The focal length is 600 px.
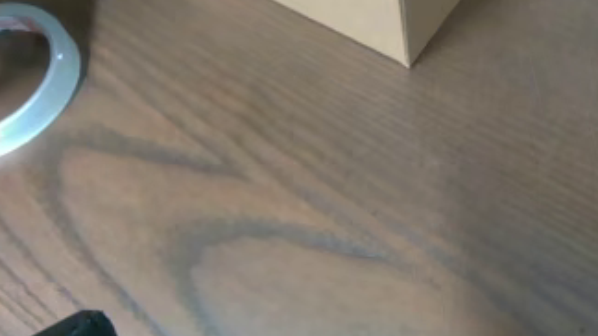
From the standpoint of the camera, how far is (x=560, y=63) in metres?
0.285

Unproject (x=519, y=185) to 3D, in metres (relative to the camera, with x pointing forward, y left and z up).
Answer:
(0.263, -0.101, -0.008)

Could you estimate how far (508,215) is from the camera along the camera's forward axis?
25.9cm

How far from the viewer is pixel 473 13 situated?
1.014ft

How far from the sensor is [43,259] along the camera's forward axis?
302mm

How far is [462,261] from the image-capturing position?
0.255m

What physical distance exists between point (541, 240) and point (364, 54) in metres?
0.132

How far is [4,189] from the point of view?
32.4 cm

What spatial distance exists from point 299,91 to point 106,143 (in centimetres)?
10.1

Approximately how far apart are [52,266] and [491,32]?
0.241m

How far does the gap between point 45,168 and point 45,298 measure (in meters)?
0.067

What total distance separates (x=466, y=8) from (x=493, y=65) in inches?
1.59

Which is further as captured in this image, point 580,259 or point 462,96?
point 462,96

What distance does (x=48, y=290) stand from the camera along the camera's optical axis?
11.57 inches

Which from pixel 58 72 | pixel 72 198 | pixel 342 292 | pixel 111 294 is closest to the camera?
pixel 342 292

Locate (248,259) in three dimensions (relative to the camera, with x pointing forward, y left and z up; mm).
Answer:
(279, 21, -41)

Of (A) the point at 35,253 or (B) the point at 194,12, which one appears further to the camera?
(B) the point at 194,12

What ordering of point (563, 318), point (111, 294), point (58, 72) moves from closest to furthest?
point (563, 318), point (111, 294), point (58, 72)

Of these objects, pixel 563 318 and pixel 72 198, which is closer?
pixel 563 318

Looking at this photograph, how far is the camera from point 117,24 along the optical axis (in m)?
0.357

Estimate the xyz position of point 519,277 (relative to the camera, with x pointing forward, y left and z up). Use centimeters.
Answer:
(24.6, -9.4, -4.7)

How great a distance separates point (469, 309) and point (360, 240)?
0.185 feet

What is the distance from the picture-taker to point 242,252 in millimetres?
281
